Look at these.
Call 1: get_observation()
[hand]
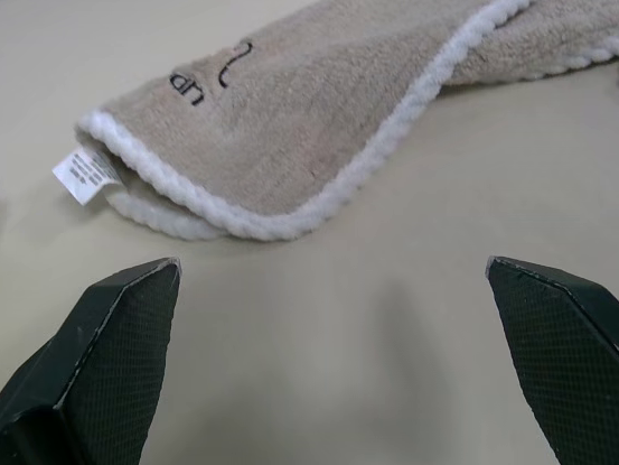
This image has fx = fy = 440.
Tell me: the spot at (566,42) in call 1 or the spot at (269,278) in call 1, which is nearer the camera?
The spot at (269,278) in call 1
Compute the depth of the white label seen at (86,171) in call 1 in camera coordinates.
About 183 mm
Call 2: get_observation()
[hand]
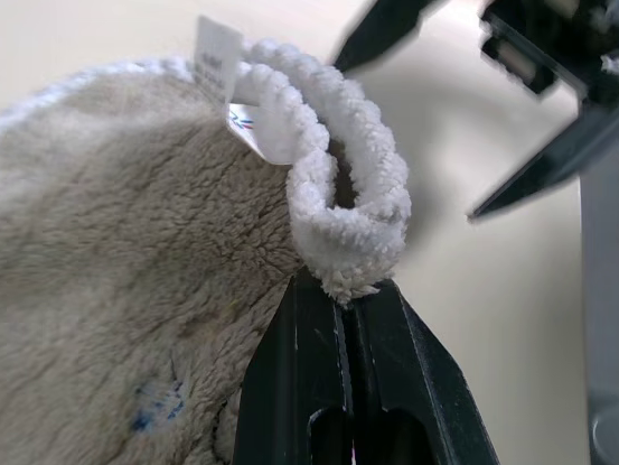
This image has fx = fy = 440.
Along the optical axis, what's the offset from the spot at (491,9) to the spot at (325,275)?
About -100 mm
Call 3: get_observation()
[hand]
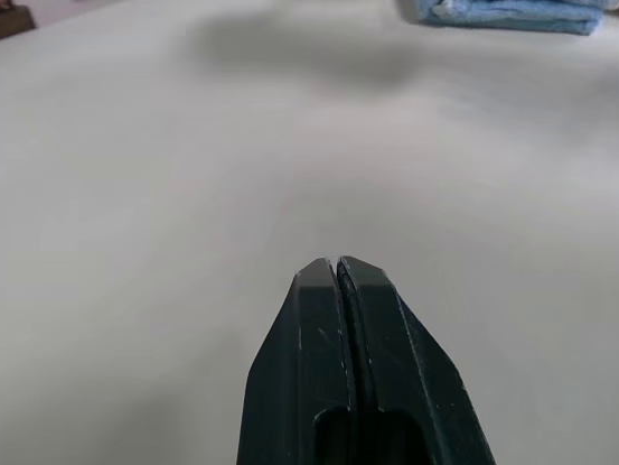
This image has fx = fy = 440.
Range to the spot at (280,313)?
About 75 mm
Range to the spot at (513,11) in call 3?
About 381 mm
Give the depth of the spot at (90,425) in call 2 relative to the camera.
About 84 mm
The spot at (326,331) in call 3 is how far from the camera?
About 69 mm
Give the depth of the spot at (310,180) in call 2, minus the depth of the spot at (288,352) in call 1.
-63 mm
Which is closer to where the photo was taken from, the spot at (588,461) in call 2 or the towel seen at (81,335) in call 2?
The towel seen at (81,335) in call 2
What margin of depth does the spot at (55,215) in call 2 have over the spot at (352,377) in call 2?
About 32 mm
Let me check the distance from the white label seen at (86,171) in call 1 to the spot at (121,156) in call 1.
About 18 mm
